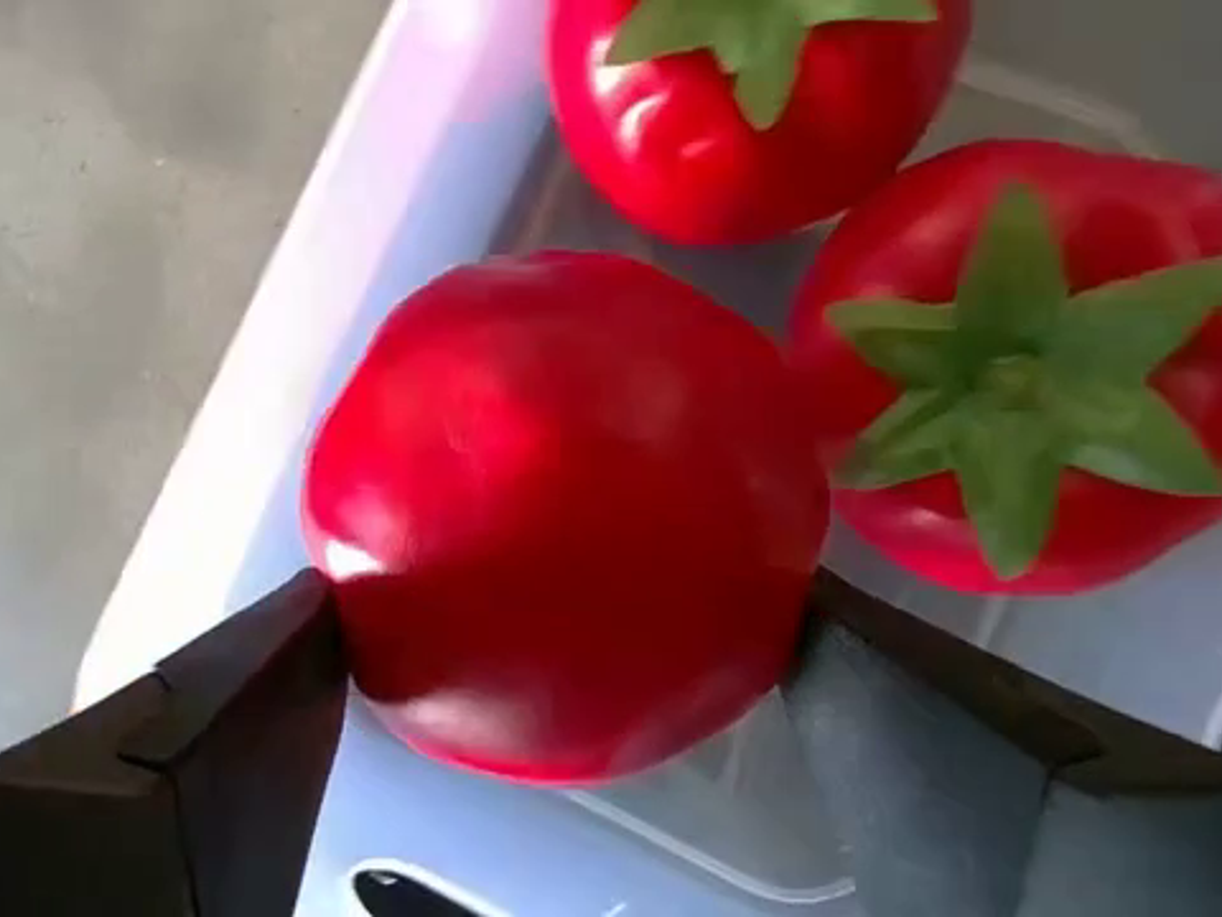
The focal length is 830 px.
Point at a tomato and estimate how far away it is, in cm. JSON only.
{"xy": [563, 510], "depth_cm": 8.3}
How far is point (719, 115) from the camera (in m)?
0.116
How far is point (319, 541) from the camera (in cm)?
9.4
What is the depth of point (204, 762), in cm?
6.2
